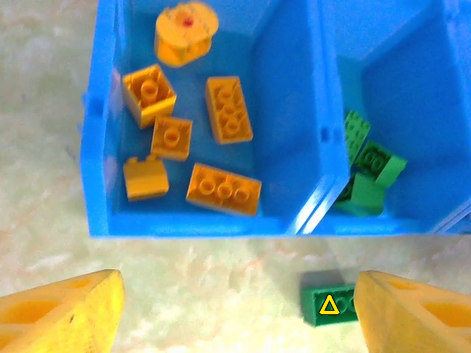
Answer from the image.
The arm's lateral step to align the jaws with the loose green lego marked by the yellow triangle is 85 millimeters to the right.
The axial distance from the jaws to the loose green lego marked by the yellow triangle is 109 millimeters.
